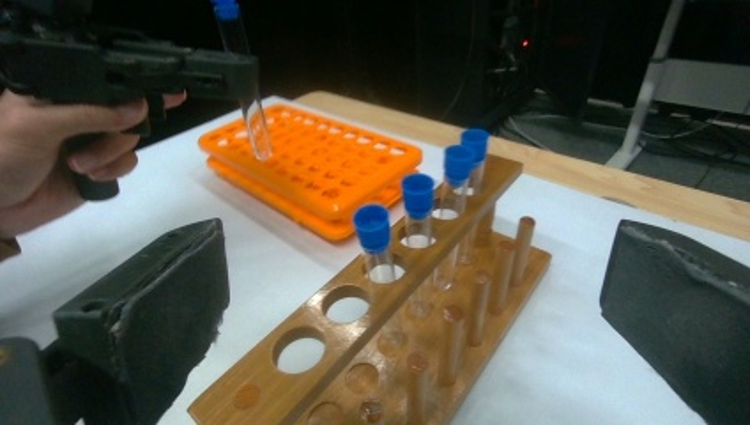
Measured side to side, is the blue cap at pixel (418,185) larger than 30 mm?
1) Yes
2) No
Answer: 2
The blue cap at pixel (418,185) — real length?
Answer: 22 mm
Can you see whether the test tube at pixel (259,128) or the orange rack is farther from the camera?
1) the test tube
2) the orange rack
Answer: 2
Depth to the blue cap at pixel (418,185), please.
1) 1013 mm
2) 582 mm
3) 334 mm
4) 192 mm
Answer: 4
